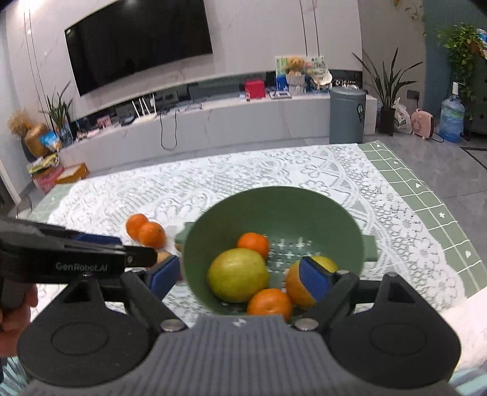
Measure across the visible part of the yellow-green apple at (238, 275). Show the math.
Physical size ≈ 6.0 cm
Opposite edges: (221, 253), (253, 295)
Size in the image = sqrt((253 - 221)^2 + (295 - 253)^2) = 53 px
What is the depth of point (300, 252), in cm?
31.1
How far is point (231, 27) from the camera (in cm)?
129.0
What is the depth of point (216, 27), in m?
1.281
